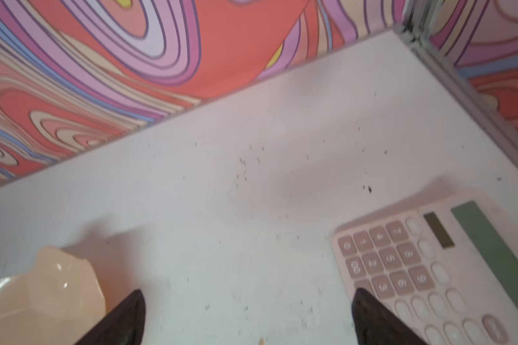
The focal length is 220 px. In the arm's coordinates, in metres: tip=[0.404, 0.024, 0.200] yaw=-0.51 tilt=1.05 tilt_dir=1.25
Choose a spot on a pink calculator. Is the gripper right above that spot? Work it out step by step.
Pink calculator: at (446, 269)
Spot straight below the gripper: (297, 312)
Gap right in the image: about 0.145 m
Gap up in the image: about 0.030 m
Image right, in the arm's axes = (cos(yaw), sin(yaw)) = (cos(-0.51), sin(-0.51)) = (0.873, -0.488)
Image up, in the arm's axes = (-sin(yaw), cos(yaw)) = (0.488, 0.873)
Move = gap right * image right + gap up * image up = 0.145 * (0.873, -0.488) + 0.030 * (0.488, 0.873) = (0.141, -0.045) m
Goal = tip + move = (0.404, 0.024) + (0.141, -0.045) = (0.545, -0.021) m
Distance to move = sqrt(0.141^2 + (-0.045)^2) = 0.148 m
Lined up (within 0.02 m)? 0.148 >= 0.02, so no
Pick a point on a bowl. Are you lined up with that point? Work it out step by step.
Bowl: at (39, 303)
Spot straight below the gripper: (297, 312)
Gap right in the image: about -0.372 m
Gap up in the image: about 0.013 m
Image right, in the arm's axes = (cos(yaw), sin(yaw)) = (cos(-0.51), sin(-0.51)) = (0.873, -0.488)
Image up, in the arm's axes = (-sin(yaw), cos(yaw)) = (0.488, 0.873)
Move = gap right * image right + gap up * image up = -0.372 * (0.873, -0.488) + 0.013 * (0.488, 0.873) = (-0.318, 0.193) m
Goal = tip + move = (0.404, 0.024) + (-0.318, 0.193) = (0.086, 0.217) m
Distance to move = sqrt((-0.318)^2 + 0.193^2) = 0.372 m
Lined up (within 0.02 m)? 0.372 >= 0.02, so no
